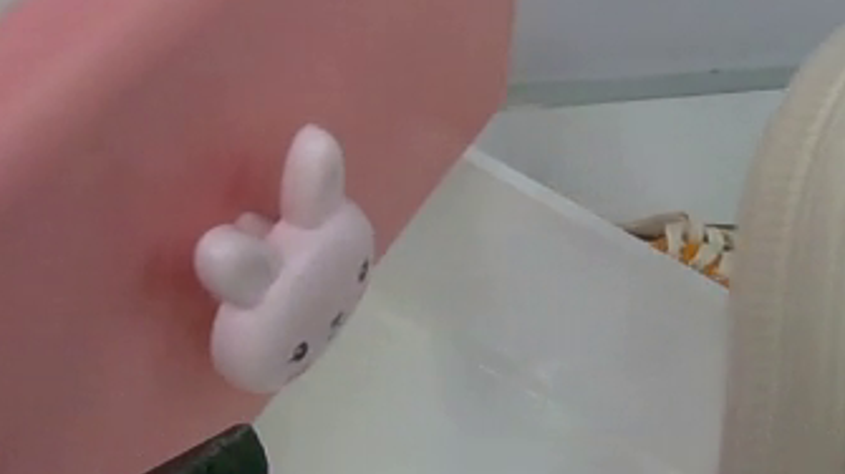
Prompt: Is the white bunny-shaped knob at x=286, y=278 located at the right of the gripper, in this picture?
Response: No

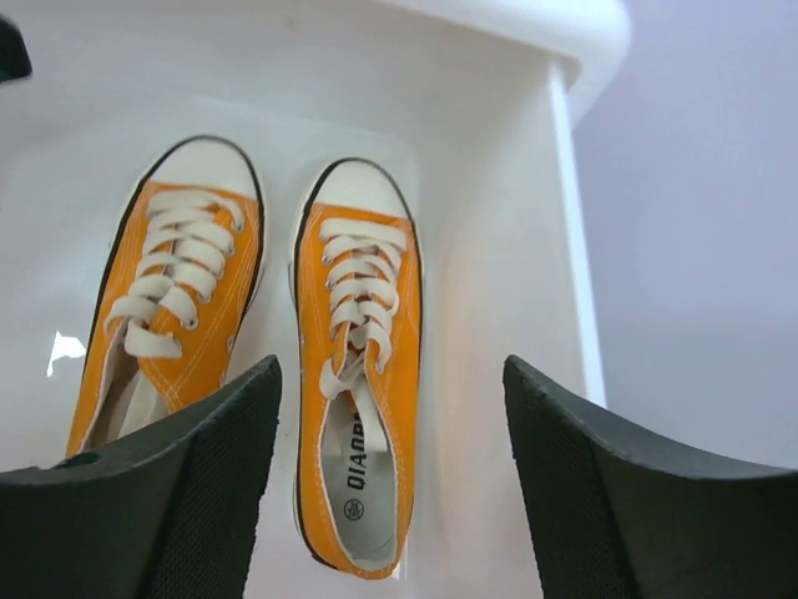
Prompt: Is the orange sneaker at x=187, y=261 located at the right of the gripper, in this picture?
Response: No

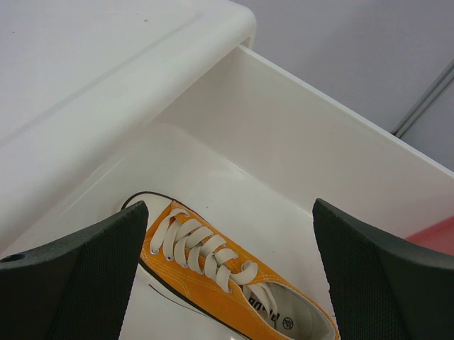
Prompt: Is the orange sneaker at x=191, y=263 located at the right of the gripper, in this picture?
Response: No

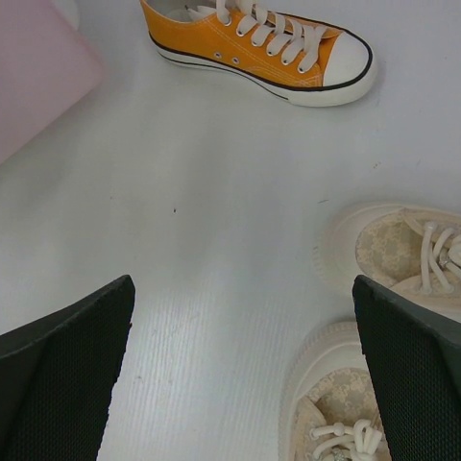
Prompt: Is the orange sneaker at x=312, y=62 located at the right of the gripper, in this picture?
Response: Yes

